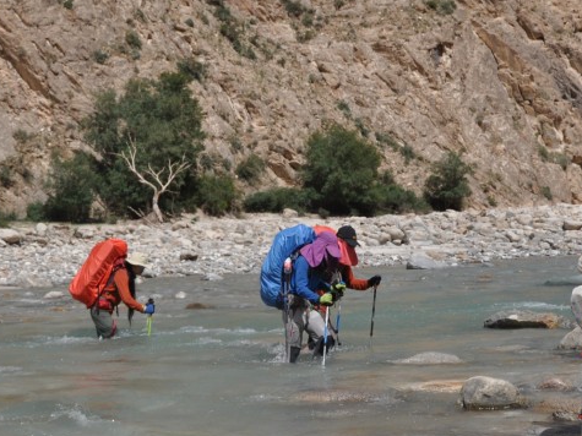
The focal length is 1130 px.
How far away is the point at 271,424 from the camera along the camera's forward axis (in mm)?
8062

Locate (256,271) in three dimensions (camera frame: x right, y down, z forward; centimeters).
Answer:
(-70, 108, 2290)

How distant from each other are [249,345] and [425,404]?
4.12 metres

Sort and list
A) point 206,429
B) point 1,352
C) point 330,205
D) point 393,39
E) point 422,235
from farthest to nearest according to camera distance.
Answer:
point 393,39 > point 330,205 > point 422,235 > point 1,352 > point 206,429

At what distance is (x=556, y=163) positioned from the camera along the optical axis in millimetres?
51041

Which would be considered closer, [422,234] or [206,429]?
[206,429]

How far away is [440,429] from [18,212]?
25172 mm

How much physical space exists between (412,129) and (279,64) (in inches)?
243

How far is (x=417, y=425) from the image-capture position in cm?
778

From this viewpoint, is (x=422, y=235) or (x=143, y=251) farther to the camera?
(x=422, y=235)

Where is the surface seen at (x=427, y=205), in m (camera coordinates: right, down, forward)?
(4.93, -0.47, 41.47)

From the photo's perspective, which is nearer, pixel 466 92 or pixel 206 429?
pixel 206 429

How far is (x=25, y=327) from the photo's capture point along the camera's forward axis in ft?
46.7

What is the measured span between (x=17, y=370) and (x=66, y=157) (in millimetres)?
23242

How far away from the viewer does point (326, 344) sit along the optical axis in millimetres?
11086

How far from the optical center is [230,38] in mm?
43268

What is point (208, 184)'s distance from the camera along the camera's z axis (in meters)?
34.1

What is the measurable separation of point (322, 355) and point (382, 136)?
110ft

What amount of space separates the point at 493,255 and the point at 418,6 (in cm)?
2406

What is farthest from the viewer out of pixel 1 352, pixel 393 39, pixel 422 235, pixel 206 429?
pixel 393 39

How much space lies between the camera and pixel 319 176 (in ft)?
125

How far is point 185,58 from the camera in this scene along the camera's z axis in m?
39.7

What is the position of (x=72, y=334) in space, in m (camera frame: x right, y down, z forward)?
(-2.64, 1.42, 13.51)
